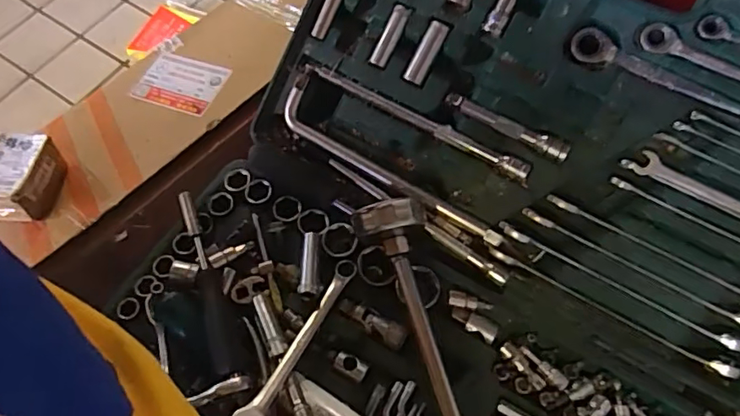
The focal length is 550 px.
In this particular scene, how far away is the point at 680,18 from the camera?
19.39 inches

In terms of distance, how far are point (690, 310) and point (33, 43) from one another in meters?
2.134

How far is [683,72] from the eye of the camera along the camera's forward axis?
0.502 meters

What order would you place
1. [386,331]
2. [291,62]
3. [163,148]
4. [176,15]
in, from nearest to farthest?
[386,331] → [291,62] → [163,148] → [176,15]

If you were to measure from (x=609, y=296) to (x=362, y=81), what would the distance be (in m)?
0.314

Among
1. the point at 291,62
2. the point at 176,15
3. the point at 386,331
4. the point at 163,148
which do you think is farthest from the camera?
the point at 176,15

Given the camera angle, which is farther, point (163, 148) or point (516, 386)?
point (163, 148)

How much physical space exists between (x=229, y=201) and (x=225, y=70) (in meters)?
0.531

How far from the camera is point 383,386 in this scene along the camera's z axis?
0.486 metres

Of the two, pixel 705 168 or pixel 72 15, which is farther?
pixel 72 15

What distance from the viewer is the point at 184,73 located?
1017 millimetres

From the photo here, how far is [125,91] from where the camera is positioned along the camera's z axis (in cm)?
99.4

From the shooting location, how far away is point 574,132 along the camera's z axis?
1.731 feet

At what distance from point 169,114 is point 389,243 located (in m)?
0.632

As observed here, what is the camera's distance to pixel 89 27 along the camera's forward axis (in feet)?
6.043

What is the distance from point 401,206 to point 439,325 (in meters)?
0.120

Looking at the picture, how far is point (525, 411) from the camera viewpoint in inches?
19.35

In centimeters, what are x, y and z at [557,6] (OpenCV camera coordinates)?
(17.4, -19.0, 51.1)

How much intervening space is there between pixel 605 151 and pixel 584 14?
0.425 feet

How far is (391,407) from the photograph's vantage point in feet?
1.574

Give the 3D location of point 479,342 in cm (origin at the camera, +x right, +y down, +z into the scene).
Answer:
(9.7, 12.0, 51.4)

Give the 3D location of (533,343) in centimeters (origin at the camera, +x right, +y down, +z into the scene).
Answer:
(14.7, 12.2, 52.2)

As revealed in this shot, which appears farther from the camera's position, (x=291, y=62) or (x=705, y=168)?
(x=291, y=62)
